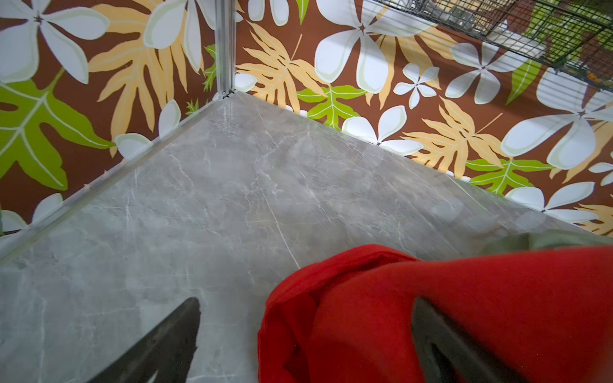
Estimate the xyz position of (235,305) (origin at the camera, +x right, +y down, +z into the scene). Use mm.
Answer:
(-86, 133, 263)

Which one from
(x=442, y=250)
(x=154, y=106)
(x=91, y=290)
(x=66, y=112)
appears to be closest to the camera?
(x=91, y=290)

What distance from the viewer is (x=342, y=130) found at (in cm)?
63.9

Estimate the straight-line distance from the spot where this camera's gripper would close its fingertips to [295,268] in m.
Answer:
0.227

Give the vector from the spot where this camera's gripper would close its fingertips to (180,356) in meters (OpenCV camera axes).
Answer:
(-0.046, 0.008, -0.013)

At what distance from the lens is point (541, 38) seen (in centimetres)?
40.5

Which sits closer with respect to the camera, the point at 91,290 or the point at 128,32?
the point at 91,290

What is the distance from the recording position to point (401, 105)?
554 millimetres

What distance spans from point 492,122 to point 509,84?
0.082m

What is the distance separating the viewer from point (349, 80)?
0.552 metres

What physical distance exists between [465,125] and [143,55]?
0.708m

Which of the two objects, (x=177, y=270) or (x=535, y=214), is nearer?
(x=177, y=270)

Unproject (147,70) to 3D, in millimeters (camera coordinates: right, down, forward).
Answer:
(-289, -204, 392)

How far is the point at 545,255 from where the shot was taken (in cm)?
6.5

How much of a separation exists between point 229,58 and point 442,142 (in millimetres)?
614

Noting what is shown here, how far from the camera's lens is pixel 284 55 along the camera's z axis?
1.827 ft

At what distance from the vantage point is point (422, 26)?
0.448m

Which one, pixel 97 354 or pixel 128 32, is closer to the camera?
pixel 97 354

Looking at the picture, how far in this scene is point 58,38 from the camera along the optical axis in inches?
10.29

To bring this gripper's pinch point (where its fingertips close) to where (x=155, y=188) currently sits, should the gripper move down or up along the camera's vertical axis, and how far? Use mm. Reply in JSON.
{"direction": "up", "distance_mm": 53}

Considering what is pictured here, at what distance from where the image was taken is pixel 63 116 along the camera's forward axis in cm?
29.3

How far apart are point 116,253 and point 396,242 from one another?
0.421 metres

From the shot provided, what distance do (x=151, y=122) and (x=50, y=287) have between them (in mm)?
313

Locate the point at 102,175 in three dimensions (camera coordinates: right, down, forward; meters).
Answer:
(-0.358, -0.023, 0.378)

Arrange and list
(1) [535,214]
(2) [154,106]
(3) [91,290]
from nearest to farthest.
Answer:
(3) [91,290], (2) [154,106], (1) [535,214]

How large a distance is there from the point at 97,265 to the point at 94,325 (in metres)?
0.065

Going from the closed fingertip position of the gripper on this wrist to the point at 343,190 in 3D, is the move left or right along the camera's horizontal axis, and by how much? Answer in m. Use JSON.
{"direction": "right", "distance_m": 0.079}
